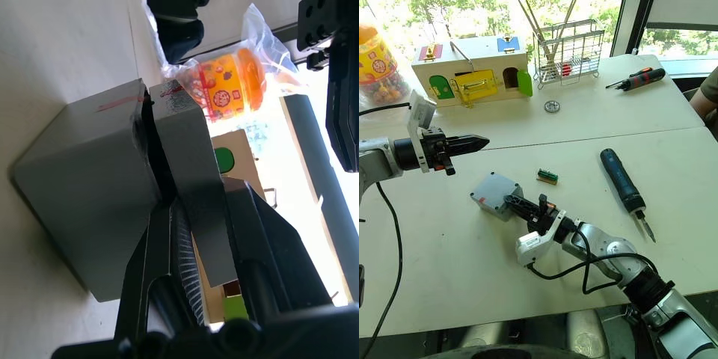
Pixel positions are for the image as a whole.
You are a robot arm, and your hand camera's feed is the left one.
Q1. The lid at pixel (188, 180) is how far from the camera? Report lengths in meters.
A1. 0.094m.

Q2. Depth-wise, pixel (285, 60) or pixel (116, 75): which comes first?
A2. Pixel (116, 75).

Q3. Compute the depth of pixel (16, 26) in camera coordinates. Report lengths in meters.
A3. 0.113m.

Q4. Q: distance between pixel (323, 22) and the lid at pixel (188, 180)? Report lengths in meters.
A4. 0.143m.

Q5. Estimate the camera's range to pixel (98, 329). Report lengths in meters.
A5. 0.123m.

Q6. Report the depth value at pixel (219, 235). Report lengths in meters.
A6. 0.105m.

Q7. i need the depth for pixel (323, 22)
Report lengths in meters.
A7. 0.171m.

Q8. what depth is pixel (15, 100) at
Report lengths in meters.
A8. 0.102m.

